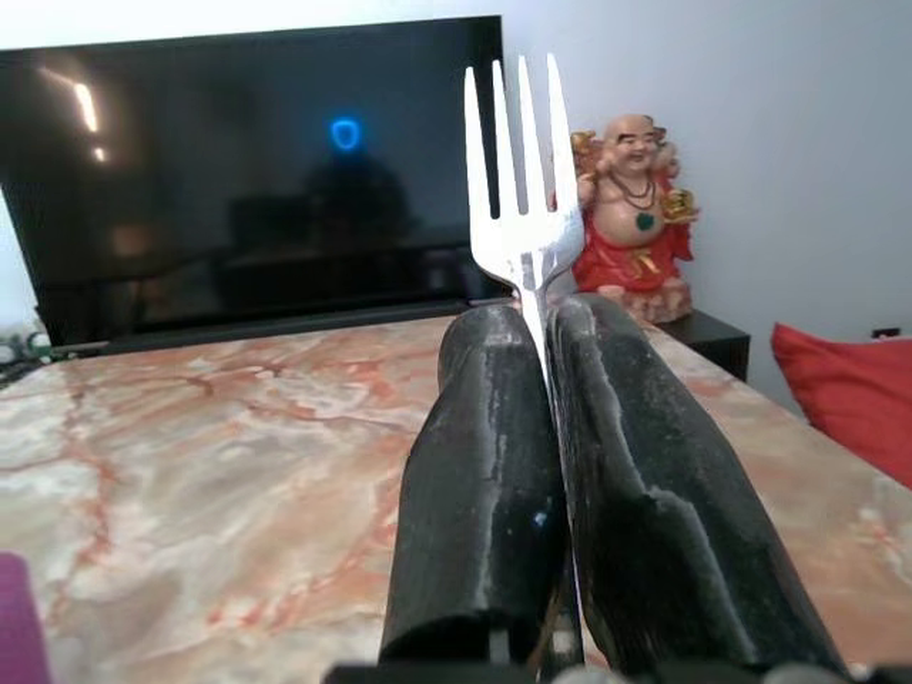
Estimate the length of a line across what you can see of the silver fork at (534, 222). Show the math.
Physical size ≈ 2.3 cm
Endpoints: (470, 231), (581, 217)
Size in the image = sqrt((581 - 470)^2 + (231 - 217)^2) = 112 px
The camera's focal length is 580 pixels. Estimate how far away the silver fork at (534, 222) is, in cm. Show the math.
Depth = focal length * physical size / size in the image = 580 * 2.3 / 112 = 11.9 cm
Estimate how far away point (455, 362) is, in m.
0.082
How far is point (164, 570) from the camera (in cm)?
37.8
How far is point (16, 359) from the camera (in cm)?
141.5
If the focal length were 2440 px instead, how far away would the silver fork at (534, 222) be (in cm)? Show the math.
Depth = focal length * physical size / size in the image = 2440 * 2.3 / 112 = 50.1 cm
